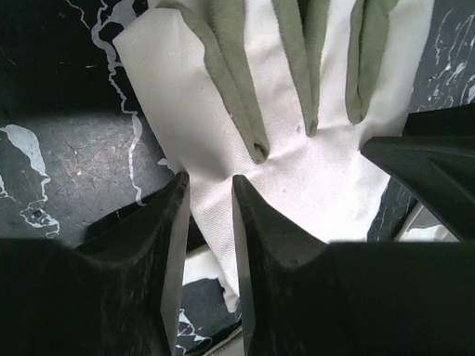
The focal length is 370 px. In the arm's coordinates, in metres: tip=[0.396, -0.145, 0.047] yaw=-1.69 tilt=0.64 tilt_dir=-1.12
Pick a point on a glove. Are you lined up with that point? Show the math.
Glove: pixel (271, 58)
Spot straight below the gripper: (202, 173)
Error right in the picture ≈ 0.037 m
Error up in the picture ≈ 0.042 m
Picture right, in the arm's axes = (cos(yaw), sin(yaw)) = (cos(-1.69), sin(-1.69)) = (-0.119, -0.993)
Picture up, in the arm's axes = (-sin(yaw), cos(yaw)) = (0.993, -0.119)
Move = error right × picture right + error up × picture up = 0.037 × (-0.119, -0.993) + 0.042 × (0.993, -0.119) = (0.037, -0.042) m
New position = tip + move = (0.396, -0.145) + (0.037, -0.042) = (0.433, -0.187) m
Length of the move = √(0.037² + (-0.042)²) = 0.056 m
Lined up (within 0.02 m)? 0.056 ≥ 0.02, so no
